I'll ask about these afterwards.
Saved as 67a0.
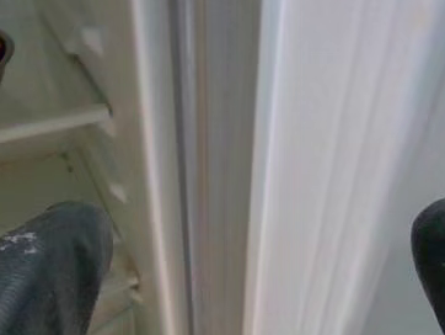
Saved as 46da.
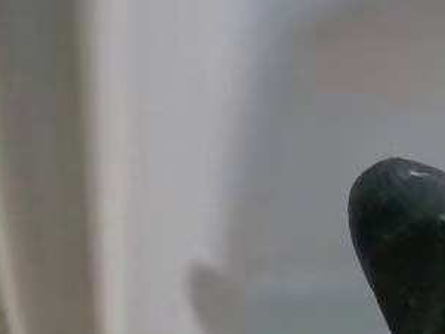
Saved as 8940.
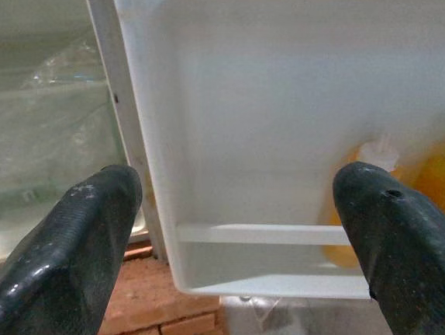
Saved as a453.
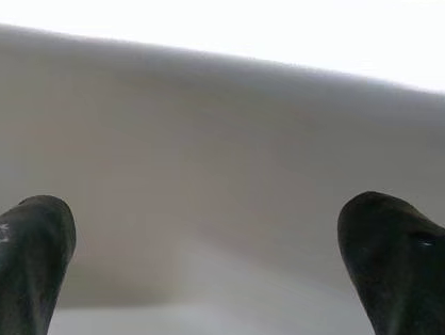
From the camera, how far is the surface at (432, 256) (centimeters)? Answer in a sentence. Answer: The camera sees the surface at (432, 256) at a depth of 7.3cm.
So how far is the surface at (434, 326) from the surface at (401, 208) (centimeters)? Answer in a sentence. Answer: As the crow flies, the surface at (434, 326) to the surface at (401, 208) is 2.8cm.
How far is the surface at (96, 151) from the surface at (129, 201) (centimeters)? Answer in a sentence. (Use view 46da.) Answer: The estimated distance from the surface at (129, 201) to the surface at (96, 151) is 2.5cm.
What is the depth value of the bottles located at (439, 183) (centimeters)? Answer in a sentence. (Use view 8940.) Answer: Relative to the camera, the bottles located at (439, 183) sit at a depth of 33.4cm.
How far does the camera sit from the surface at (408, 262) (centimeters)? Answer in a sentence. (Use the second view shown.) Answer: The picture puts the surface at (408, 262) at a depth of 8.9cm.
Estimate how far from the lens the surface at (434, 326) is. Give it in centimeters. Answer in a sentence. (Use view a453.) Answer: The surface at (434, 326) sits 6.8cm from the camera.
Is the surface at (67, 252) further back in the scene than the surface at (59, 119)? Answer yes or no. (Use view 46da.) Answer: yes
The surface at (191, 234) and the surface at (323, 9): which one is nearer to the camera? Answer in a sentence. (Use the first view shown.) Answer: Looking at the surface at (191, 234) and the surface at (323, 9), the camera sits closer to the surface at (323, 9).
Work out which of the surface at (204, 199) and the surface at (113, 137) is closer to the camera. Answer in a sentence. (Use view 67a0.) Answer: In the depth comparison of the surface at (204, 199) and the surface at (113, 137), the closer one is the surface at (204, 199).
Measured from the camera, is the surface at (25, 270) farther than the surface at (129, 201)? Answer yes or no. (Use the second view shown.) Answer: yes
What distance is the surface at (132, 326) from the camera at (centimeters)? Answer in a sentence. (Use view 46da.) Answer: The distance from the camera to the surface at (132, 326) is 27.5cm.
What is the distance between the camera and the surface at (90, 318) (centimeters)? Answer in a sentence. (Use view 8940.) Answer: Relative to the camera, the surface at (90, 318) sits at a depth of 6.7cm.
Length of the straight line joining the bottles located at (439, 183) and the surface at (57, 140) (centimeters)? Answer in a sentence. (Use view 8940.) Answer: Taking depth into account, the bottles located at (439, 183) and the surface at (57, 140) are 50.9cm apart.
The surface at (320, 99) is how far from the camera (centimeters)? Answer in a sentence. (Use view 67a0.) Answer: In camera coordinates, the surface at (320, 99) has a depth of 16.9cm.
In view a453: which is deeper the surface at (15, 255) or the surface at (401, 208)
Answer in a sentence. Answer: In terms of distance to the camera, between the surface at (15, 255) and the surface at (401, 208) the larger belongs to the surface at (401, 208).
